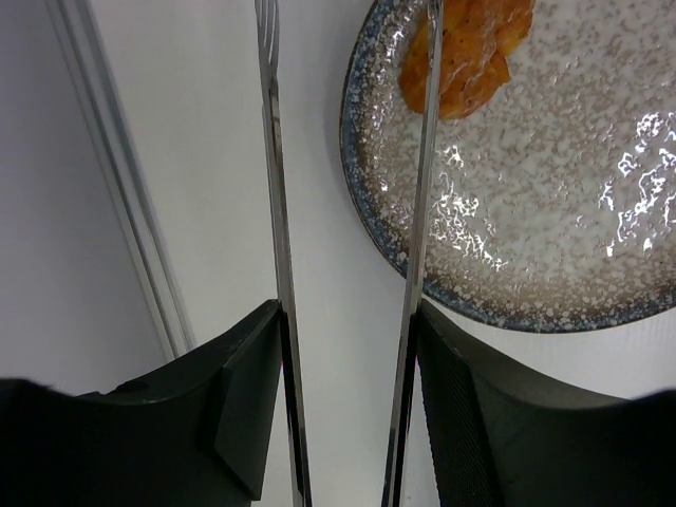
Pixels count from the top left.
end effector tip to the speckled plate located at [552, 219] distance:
20 cm
